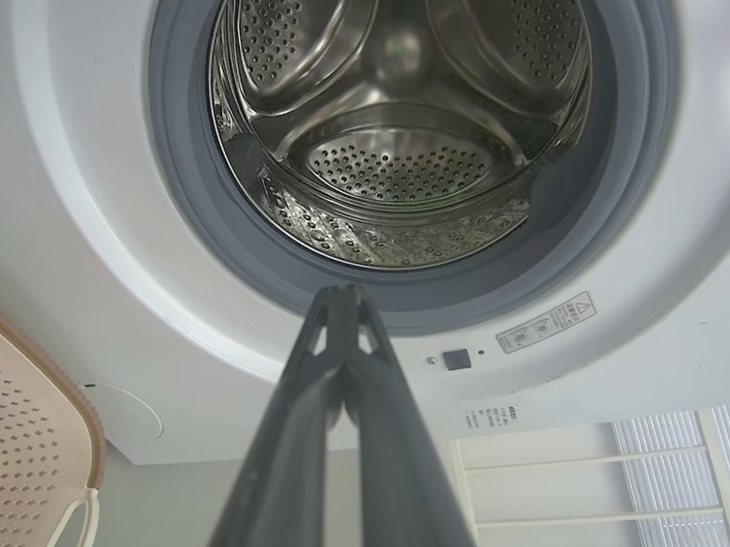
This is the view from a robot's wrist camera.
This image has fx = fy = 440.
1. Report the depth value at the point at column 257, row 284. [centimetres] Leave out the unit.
38.3
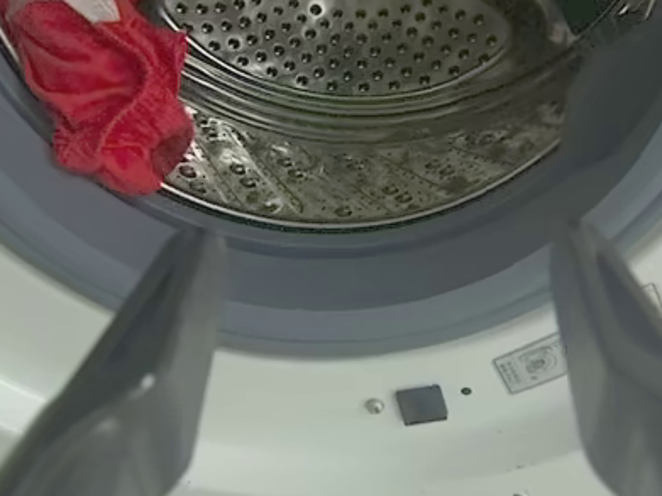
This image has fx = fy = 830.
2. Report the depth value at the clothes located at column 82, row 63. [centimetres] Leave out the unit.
39.9
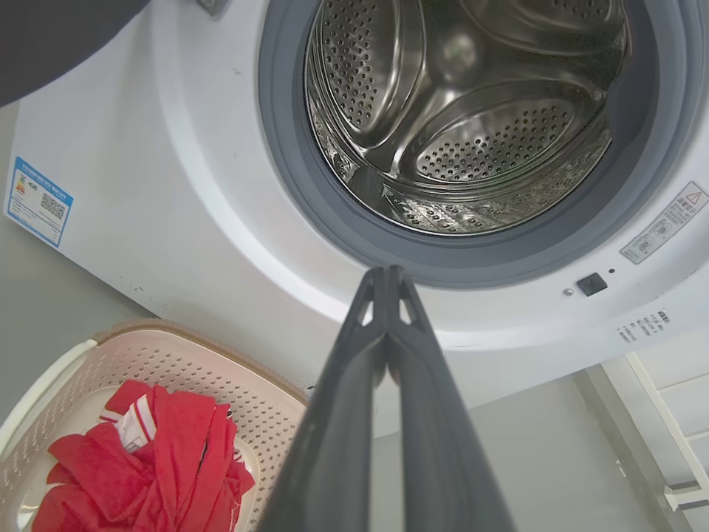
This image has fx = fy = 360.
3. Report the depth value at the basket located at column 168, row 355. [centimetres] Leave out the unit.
43.7
